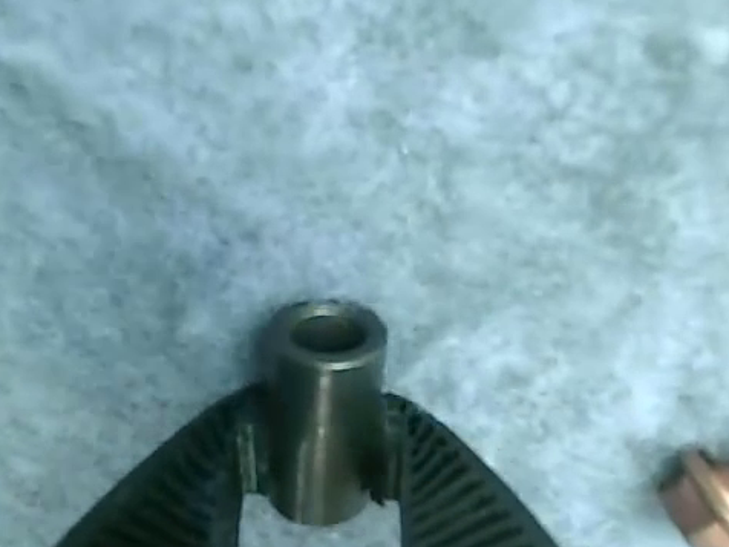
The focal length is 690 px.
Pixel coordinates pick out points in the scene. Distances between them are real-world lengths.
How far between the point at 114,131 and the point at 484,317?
0.060 m

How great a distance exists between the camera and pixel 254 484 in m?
0.112

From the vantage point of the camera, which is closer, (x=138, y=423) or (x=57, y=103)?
(x=57, y=103)

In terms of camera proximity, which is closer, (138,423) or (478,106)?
(478,106)

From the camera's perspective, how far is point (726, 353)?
10.7 centimetres

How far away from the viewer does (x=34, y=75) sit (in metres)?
0.091

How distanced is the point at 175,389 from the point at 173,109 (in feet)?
0.162

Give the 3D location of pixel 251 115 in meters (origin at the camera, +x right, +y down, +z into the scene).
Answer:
(-0.015, -0.021, 0.092)

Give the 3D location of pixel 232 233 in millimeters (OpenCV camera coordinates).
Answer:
(-20, -6, 102)

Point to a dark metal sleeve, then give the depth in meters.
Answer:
(325, 405), 0.100 meters

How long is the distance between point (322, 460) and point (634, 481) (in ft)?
0.187

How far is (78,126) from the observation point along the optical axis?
9.5cm

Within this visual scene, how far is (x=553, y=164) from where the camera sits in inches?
3.68

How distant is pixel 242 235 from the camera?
0.334ft

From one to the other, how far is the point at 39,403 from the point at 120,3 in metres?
0.072

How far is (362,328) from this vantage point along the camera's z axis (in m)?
0.104

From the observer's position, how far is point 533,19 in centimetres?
8.4

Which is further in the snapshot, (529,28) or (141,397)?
(141,397)
